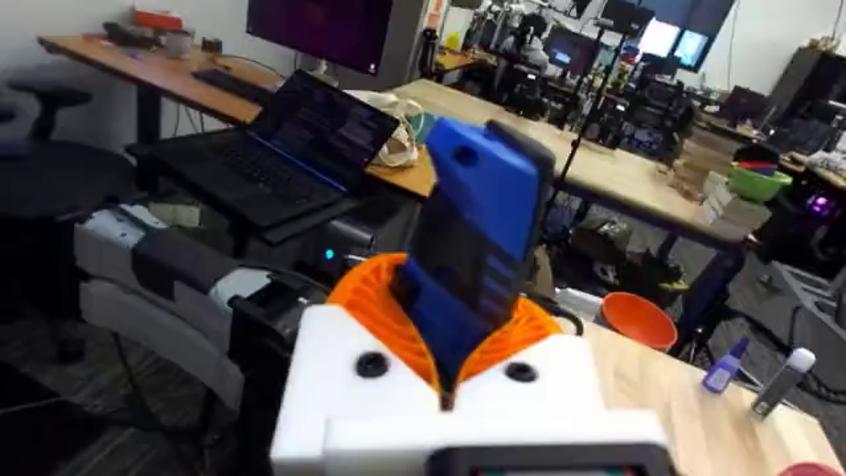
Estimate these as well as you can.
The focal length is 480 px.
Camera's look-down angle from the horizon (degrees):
26
